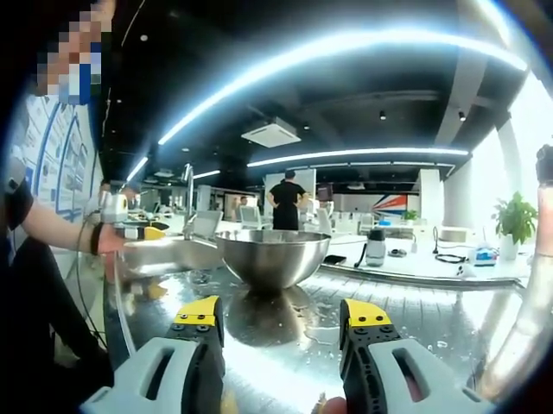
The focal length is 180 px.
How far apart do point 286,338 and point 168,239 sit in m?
0.719

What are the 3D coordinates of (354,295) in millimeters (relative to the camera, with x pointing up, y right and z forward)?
(-139, 117, 267)

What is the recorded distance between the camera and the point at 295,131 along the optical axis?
328.5cm

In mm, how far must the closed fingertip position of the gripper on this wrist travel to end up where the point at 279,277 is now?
118

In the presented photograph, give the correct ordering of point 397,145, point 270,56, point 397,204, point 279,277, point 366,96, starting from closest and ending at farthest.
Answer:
point 279,277, point 270,56, point 366,96, point 397,145, point 397,204

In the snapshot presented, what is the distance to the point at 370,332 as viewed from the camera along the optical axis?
6.3 centimetres

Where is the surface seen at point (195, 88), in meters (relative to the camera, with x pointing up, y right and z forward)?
(1.836, -1.311, 2.003)

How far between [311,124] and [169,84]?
8.371ft

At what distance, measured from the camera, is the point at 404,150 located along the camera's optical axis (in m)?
3.317

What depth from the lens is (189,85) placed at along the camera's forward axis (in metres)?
1.919

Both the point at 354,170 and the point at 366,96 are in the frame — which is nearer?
the point at 366,96

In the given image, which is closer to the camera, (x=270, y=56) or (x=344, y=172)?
(x=270, y=56)

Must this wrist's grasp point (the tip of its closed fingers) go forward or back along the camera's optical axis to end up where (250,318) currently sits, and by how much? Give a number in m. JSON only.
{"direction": "forward", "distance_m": 0.072}

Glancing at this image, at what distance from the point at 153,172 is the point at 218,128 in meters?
2.894

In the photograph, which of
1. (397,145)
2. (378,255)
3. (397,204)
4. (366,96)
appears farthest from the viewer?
(397,204)

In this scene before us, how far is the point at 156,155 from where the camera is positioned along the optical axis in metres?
4.108

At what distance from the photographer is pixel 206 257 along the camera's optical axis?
64.7cm

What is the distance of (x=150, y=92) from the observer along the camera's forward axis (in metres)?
1.814

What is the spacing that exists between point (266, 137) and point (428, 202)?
164.46 inches

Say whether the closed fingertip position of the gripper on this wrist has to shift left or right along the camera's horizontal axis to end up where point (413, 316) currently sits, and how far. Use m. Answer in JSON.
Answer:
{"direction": "right", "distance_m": 0.165}

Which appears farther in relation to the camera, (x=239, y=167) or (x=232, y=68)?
(x=239, y=167)

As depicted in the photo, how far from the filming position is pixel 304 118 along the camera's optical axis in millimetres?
2910

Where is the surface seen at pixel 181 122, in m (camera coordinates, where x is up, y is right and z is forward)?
(1.704, -1.965, 2.764)

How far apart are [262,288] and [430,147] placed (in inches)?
179.94

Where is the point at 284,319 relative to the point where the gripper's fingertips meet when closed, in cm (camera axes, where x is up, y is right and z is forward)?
(-8.0, -1.1, 7.5)

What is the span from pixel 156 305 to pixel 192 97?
307.5 centimetres

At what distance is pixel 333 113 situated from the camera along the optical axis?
2667mm
